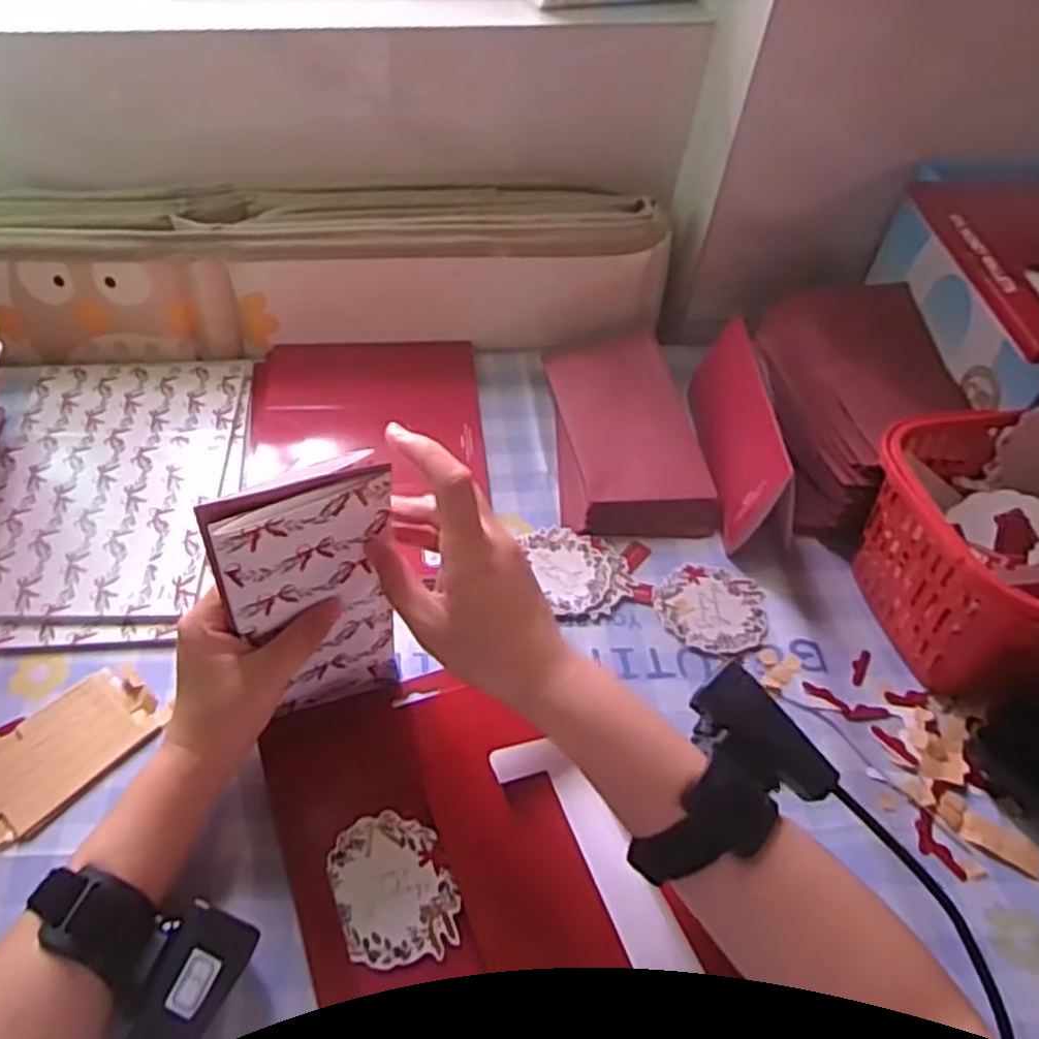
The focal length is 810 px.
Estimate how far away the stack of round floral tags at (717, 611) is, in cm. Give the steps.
Edge pixels: (655, 612), (766, 612)
Physical span ≈ 7.3 cm
Apparent span = 766 − 655 = 111 px
Depth = focal length × physical span ÷ apparent span = 810 × 7.3 ÷ 111 = 53.3 cm
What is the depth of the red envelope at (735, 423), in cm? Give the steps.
Edge pixels: (733, 318), (785, 542)
Physical span ≈ 16.5 cm
Apparent span = √((785 − 733)² + (542 − 318)²) = 230 px
Depth = focal length × physical span ÷ apparent span = 810 × 16.5 ÷ 230 = 58.1 cm
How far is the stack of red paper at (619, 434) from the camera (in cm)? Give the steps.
Edge pixels: (636, 332), (636, 537)
Physical span ≈ 15.9 cm
Apparent span = 537 − 332 = 205 px
Depth = focal length × physical span ÷ apparent span = 810 × 15.9 ÷ 205 = 62.8 cm
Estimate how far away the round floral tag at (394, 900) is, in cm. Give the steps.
Edge pixels: (371, 816), (410, 966)
Physical span ≈ 7.7 cm
Apparent span = √((410 − 371)² + (966 − 816)²) = 155 px
Depth = focal length × physical span ÷ apparent span = 810 × 7.7 ÷ 155 = 40.2 cm
